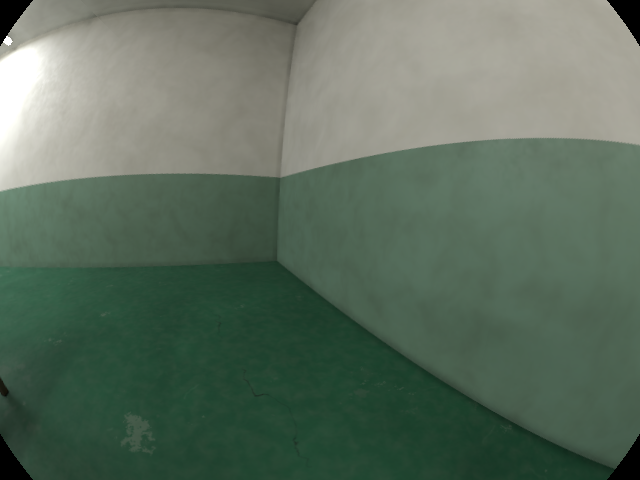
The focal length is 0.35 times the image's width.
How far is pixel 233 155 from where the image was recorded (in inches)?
70.80

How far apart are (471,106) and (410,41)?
45.7 centimetres

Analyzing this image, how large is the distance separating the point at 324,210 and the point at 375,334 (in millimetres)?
750

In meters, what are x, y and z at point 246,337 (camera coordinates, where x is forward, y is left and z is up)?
(0.865, 0.313, -0.415)

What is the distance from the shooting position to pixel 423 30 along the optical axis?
56.4 centimetres

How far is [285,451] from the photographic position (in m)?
0.37

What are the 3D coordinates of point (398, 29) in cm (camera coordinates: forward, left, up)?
(67.0, -36.2, 97.0)

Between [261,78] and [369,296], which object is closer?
[369,296]

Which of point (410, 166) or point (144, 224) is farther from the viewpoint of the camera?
point (144, 224)

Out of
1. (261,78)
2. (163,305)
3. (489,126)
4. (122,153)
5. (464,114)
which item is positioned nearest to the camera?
(489,126)

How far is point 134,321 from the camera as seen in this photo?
78.1 cm

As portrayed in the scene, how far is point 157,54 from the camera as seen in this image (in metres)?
1.20

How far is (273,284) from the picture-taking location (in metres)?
1.53

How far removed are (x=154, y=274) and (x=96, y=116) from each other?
5.161ft

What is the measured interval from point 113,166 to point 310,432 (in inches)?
87.98

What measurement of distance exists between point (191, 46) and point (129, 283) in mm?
2167

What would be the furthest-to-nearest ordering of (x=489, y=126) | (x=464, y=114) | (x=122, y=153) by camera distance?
(x=122, y=153) > (x=464, y=114) > (x=489, y=126)

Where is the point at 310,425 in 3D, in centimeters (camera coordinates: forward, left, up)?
(46.0, 2.5, -49.7)

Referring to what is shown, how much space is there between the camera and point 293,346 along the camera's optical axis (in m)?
0.84

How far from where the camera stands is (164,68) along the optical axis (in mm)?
1282

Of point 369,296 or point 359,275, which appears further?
point 359,275

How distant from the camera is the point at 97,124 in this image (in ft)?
3.58

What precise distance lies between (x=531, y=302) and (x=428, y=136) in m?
0.62
